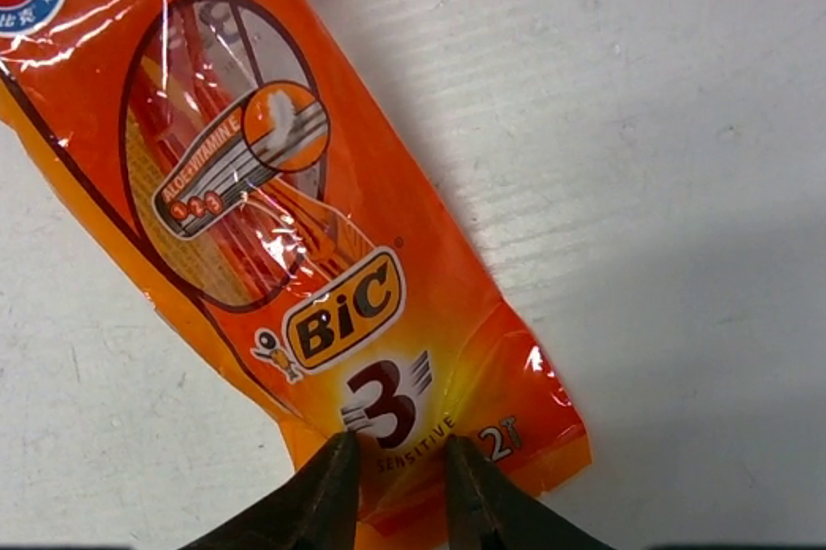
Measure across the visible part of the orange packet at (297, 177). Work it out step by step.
True size ≈ 6.4 cm
Edges: (152, 304), (378, 108)
Size in the image = √((378 - 152)² + (304 - 108)²) = 299 px
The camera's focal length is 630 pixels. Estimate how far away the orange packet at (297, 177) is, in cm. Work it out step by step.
Depth = focal length × true size / size in the image = 630 × 6.4 / 299 = 13.5 cm
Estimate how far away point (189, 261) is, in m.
0.130
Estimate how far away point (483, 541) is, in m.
0.082
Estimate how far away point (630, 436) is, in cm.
14.1
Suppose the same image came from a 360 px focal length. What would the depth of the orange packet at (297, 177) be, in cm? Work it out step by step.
Depth = focal length × true size / size in the image = 360 × 6.4 / 299 = 7.7 cm
